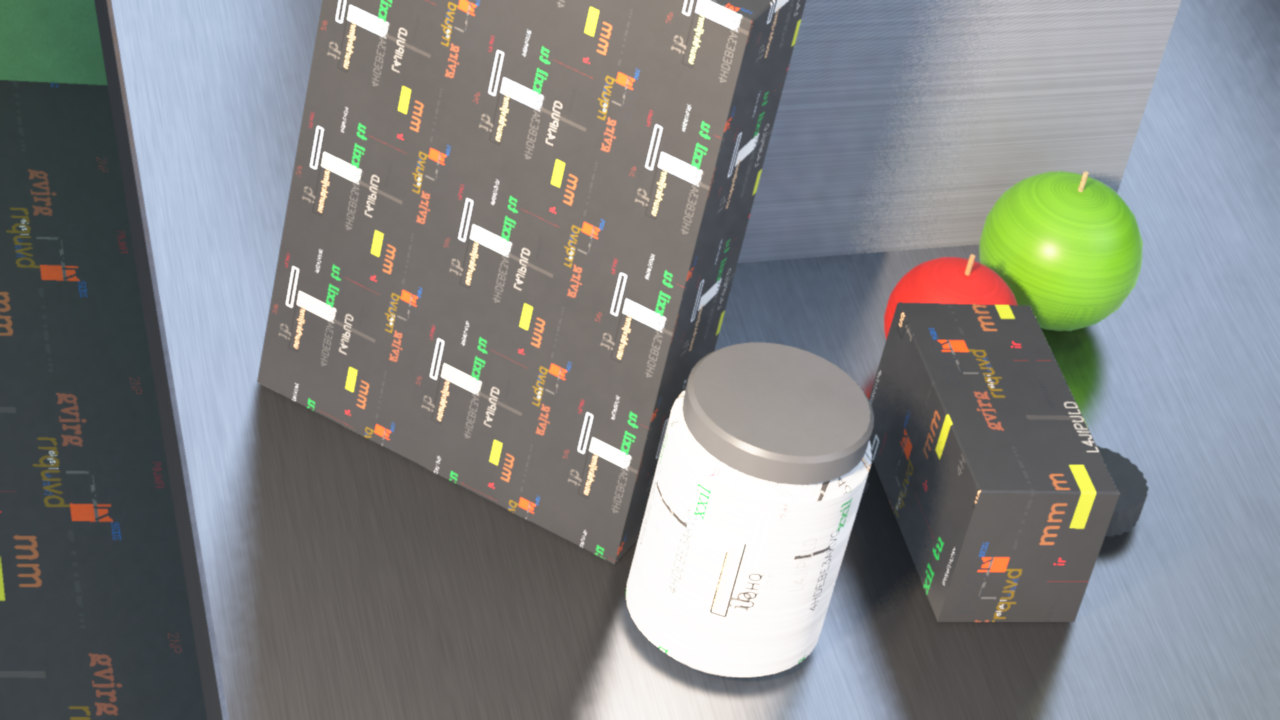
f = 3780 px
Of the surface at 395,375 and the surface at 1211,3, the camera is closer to the surface at 395,375.
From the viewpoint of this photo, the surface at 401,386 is 1.64 m away.
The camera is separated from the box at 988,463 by 1.61 m.
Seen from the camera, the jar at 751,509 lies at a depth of 1.52 m.
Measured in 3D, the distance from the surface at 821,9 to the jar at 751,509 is 0.31 m.
